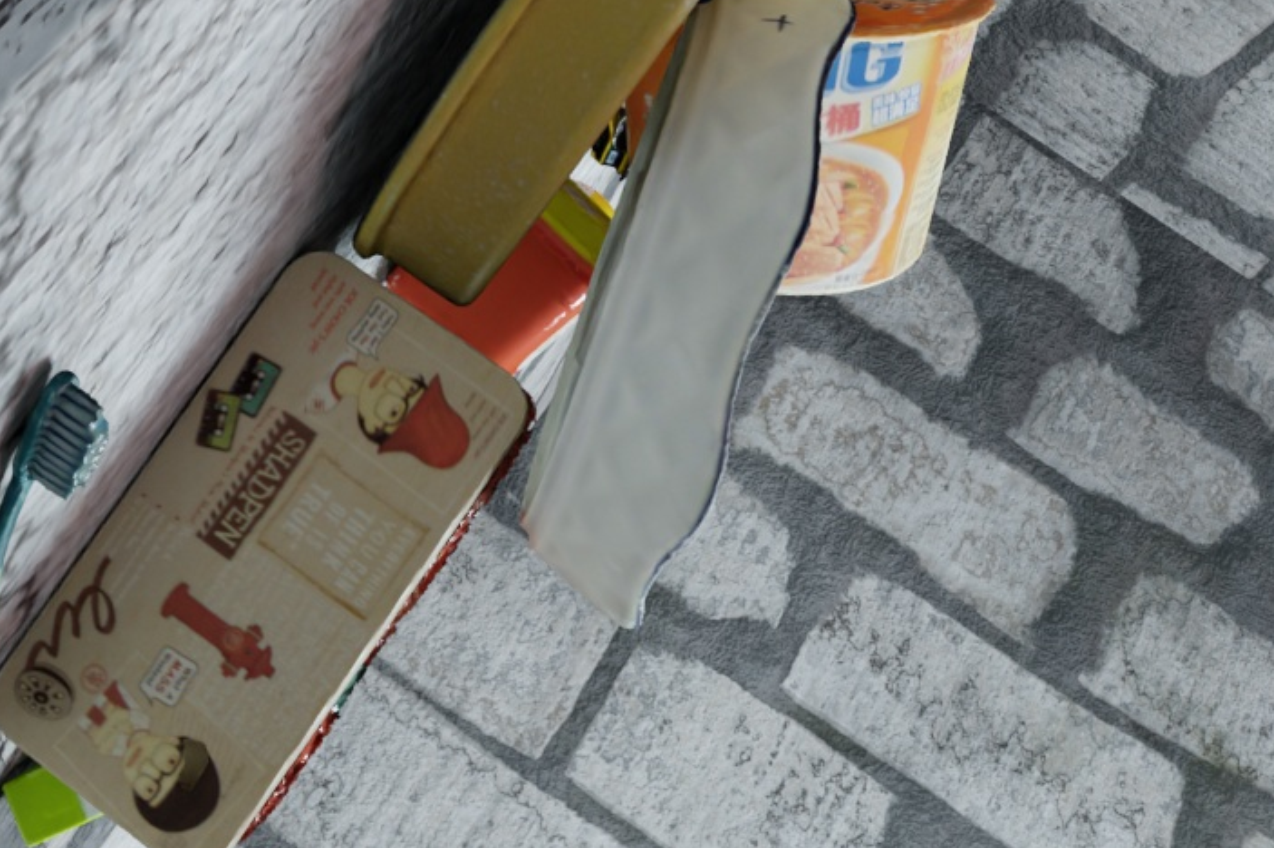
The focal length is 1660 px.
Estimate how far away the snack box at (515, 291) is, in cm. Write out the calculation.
Opposite edges: (408, 302), (607, 201)
Real span ≈ 8.8 cm
Apparent span = sqrt((607 - 408)^2 + (302 - 201)^2) = 223 px
Distance = focal length * real span / apparent span = 1660 * 8.8 / 223 = 65.5 cm
